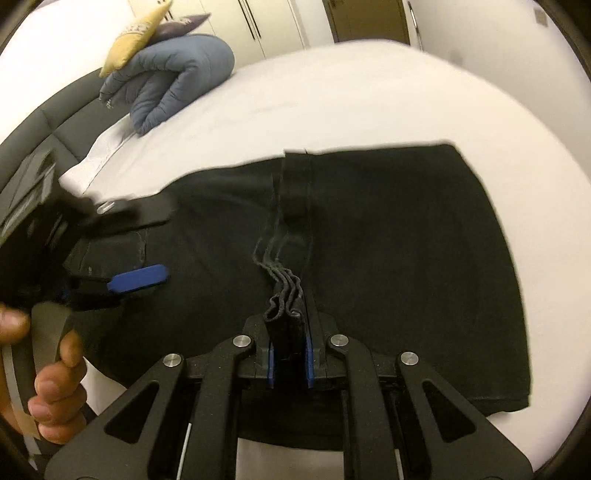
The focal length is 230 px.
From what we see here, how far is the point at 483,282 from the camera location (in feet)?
0.409

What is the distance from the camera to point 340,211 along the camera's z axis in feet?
0.610

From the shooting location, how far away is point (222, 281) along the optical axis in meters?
0.175

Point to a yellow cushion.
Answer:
(137, 37)

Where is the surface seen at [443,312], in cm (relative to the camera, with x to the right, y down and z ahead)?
(9.8, 4.7, 12.7)

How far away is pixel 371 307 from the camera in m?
0.143

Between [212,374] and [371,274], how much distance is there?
122 mm

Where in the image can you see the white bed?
(369,92)

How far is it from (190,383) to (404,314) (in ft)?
0.426

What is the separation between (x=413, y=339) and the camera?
12.3 centimetres

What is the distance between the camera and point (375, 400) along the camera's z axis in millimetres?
54

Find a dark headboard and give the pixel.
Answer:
(44, 129)

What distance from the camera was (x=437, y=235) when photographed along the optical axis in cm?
15.6

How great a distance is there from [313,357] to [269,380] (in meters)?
0.019

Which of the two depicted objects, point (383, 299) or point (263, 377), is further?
point (383, 299)

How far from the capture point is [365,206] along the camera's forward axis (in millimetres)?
185

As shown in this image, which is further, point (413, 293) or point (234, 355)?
point (413, 293)

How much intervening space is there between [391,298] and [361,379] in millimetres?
90

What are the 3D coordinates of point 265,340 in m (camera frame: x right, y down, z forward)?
(-0.013, 0.041, 0.089)

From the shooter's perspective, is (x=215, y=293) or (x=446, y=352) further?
(x=215, y=293)
